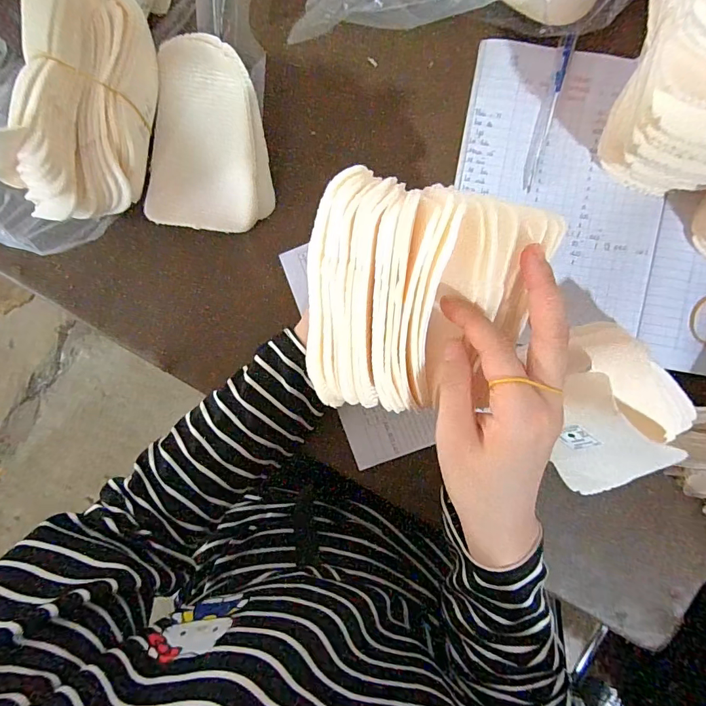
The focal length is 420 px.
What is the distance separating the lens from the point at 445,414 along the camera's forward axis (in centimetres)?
24.7

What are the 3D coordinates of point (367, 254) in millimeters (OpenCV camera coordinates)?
(7, -55, 232)

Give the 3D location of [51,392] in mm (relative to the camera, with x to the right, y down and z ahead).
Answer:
(-794, 101, 1083)

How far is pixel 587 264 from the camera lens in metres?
0.364

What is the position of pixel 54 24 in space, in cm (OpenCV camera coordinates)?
(-19.2, -21.2, 25.7)

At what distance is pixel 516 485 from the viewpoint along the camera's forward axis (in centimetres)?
24.3

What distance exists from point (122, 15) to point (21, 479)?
4.015 feet

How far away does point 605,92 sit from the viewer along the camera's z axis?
352 mm

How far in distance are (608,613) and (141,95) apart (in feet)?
1.907

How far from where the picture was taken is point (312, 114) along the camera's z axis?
35.9 cm

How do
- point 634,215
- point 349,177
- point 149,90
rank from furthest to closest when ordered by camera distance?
point 634,215
point 149,90
point 349,177

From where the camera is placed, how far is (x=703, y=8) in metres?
0.214

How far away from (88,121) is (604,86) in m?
0.402

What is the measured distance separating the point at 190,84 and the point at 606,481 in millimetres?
483

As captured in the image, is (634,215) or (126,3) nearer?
(126,3)

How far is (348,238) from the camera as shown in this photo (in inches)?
9.08

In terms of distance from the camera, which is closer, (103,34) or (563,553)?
(103,34)

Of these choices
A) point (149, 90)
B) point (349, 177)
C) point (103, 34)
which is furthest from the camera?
point (149, 90)

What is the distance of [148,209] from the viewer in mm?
359

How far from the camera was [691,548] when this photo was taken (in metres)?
0.379

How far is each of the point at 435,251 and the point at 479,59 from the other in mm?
246

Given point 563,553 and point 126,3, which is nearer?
point 126,3

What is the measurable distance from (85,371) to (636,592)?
1.182 meters
